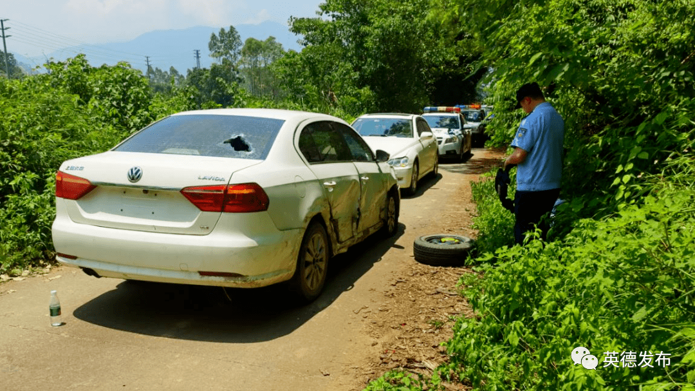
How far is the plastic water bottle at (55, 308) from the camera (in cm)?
502.0
